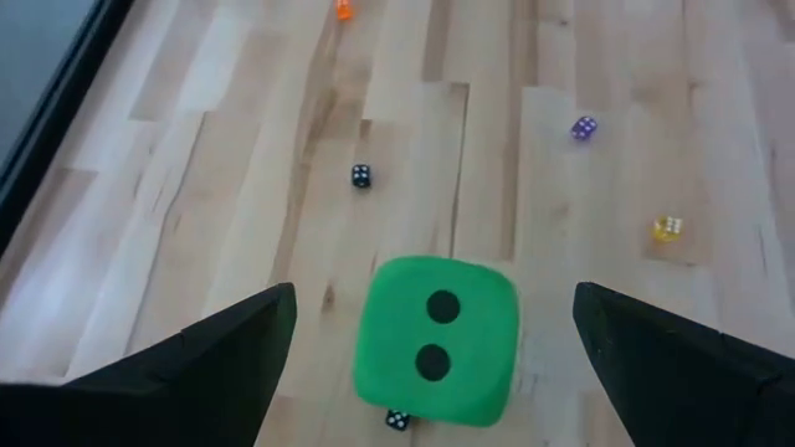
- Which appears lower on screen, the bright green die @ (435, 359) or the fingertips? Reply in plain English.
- The bright green die @ (435, 359) is lower in the picture.
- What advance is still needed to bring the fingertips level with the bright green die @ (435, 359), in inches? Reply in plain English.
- The bright green die @ (435, 359) lies ahead of the gripper tips, along the gripper axis, by 2.4 in.
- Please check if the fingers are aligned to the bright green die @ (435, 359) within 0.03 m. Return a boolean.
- false
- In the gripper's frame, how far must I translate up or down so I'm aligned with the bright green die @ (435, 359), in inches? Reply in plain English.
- In the end effector's frame, the vertical correction needed to align with the bright green die @ (435, 359) is 2.7 in down.
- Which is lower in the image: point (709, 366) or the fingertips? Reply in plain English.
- Point (709, 366) is lower in the image.
